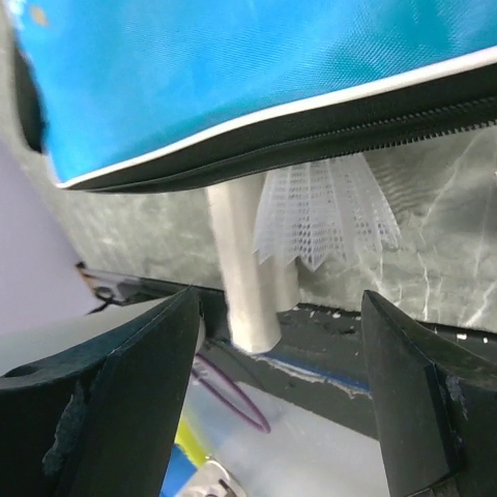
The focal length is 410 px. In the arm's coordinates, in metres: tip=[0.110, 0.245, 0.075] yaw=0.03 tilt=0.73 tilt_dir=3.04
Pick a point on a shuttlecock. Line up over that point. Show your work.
Shuttlecock: at (303, 199)
Spot straight below the gripper: (379, 211)
Gap right in the picture ≈ -0.012 m
Gap up in the picture ≈ 0.023 m
Picture right, in the arm's axes = (cos(yaw), sin(yaw)) = (cos(0.03), sin(0.03)) = (1.000, 0.030)
Picture up, in the arm's axes = (-sin(yaw), cos(yaw)) = (-0.030, 1.000)
Move = gap right * picture right + gap up * picture up = -0.012 * (1.000, 0.030) + 0.023 * (-0.030, 1.000) = (-0.013, 0.023) m
Target = tip + move = (0.110, 0.245) + (-0.013, 0.023) = (0.097, 0.268) m
Length of the move = sqrt((-0.013)^2 + 0.023^2) = 0.026 m
Lined up already (within 0.02 m)? 0.026 >= 0.02, so no
